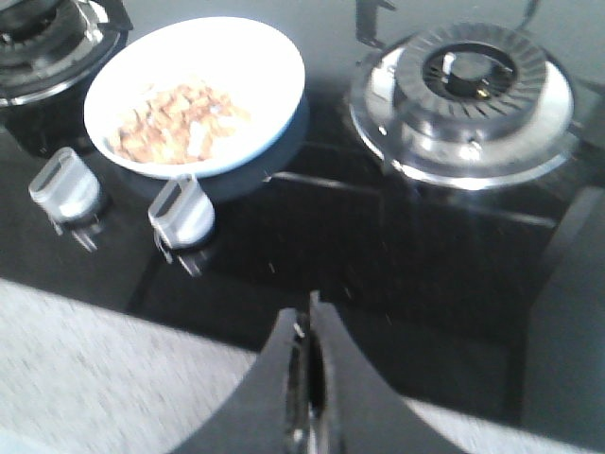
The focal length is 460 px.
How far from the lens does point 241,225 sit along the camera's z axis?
1.098 feet

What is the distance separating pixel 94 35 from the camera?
0.476 m

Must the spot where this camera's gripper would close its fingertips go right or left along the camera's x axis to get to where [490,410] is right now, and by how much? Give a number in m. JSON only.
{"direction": "right", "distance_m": 0.098}

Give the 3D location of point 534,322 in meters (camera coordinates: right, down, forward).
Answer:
(0.136, 0.061, 0.271)

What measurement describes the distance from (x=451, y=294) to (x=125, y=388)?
20.5cm

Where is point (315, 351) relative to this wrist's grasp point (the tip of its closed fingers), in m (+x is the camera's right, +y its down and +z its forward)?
(0.000, -0.005, -0.023)

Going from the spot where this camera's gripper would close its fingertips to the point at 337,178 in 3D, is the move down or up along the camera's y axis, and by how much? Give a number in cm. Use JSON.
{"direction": "up", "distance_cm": 6.0}

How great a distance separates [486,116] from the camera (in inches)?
12.78

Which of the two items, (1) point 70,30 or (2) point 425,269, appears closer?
(2) point 425,269

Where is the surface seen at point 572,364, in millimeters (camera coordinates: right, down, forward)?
(149, 81, 256)

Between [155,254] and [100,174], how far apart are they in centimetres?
9.9

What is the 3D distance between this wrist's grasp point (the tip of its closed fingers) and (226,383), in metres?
0.179

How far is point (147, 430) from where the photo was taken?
26.7cm

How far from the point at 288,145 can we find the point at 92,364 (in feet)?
0.684

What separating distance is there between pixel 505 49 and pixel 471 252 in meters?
0.170

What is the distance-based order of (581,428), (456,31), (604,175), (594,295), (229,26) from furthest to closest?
(229,26), (456,31), (604,175), (594,295), (581,428)

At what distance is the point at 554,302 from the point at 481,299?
4.1cm

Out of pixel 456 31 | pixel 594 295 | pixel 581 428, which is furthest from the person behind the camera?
pixel 456 31

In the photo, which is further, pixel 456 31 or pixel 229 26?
pixel 229 26

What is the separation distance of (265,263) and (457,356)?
0.432ft

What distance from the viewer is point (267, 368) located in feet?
0.276

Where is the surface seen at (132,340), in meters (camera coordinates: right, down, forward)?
(-0.106, 0.079, 0.298)

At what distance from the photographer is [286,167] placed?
360 mm

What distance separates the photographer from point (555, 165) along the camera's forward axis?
331 mm

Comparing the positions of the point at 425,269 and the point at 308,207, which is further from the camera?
the point at 308,207

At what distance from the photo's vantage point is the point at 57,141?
1.341ft

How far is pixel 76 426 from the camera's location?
0.895 feet
